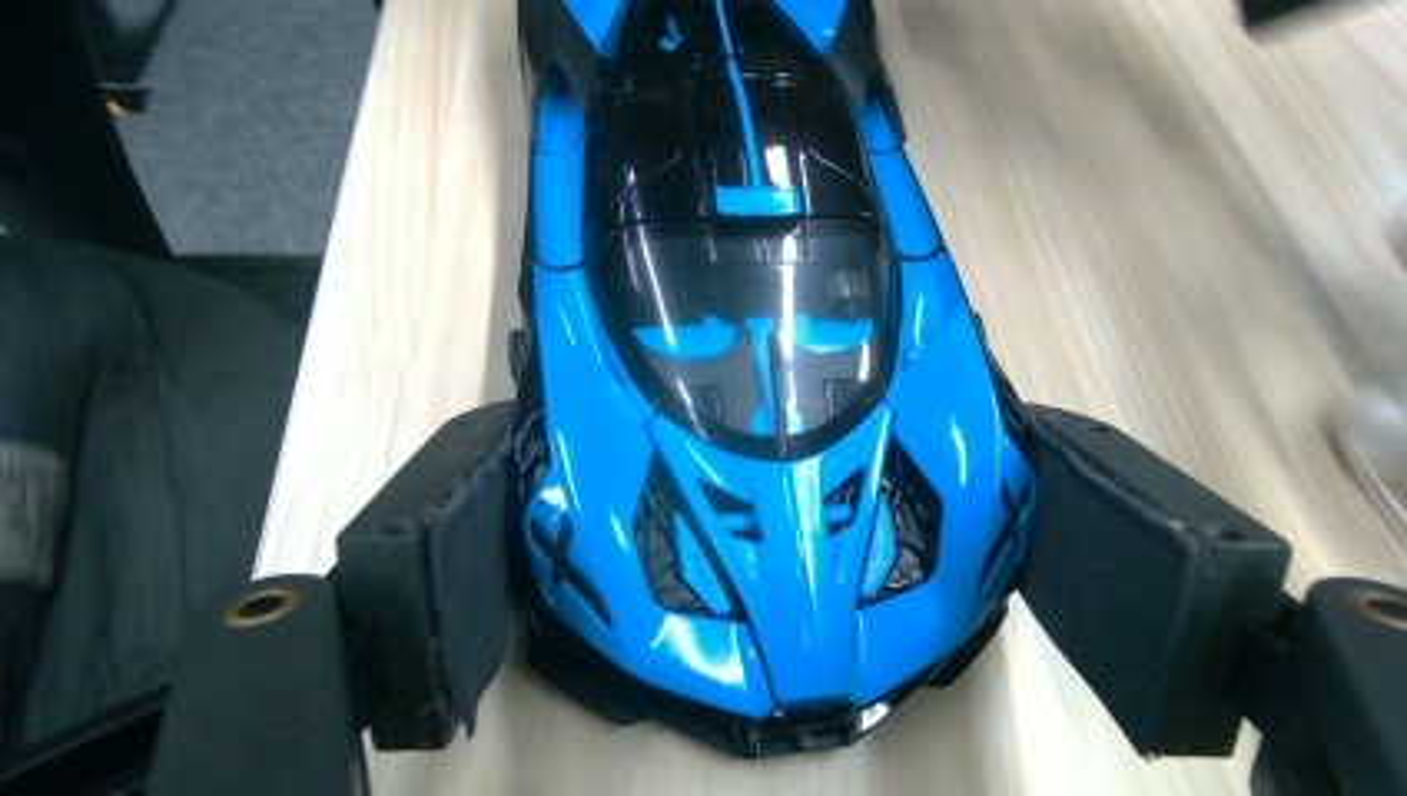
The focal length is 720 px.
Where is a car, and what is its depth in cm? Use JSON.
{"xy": [778, 485], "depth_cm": 7.7}
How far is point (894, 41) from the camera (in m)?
0.169
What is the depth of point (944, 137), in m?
0.156
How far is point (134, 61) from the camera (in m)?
0.890
